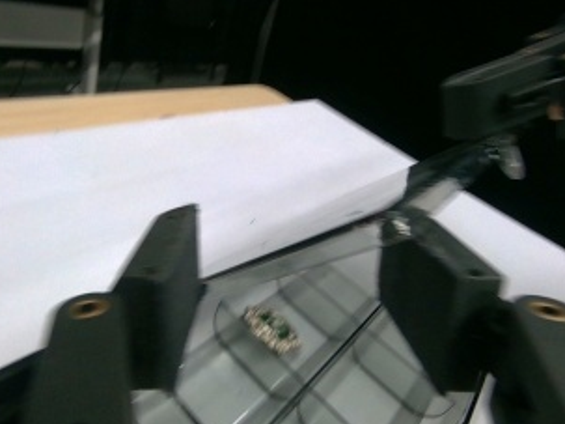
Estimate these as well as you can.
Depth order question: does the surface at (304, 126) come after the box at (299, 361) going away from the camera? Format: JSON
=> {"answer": true}
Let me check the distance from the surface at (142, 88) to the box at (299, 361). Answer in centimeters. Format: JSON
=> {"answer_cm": 203.2}
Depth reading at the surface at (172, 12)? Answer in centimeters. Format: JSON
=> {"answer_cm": 209.2}
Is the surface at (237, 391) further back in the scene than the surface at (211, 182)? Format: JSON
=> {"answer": false}
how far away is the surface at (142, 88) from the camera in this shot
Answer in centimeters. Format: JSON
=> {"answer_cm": 199.8}
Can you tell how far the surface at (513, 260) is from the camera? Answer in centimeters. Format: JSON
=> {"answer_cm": 42.9}
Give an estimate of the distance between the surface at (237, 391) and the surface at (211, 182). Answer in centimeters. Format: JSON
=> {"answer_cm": 18.8}
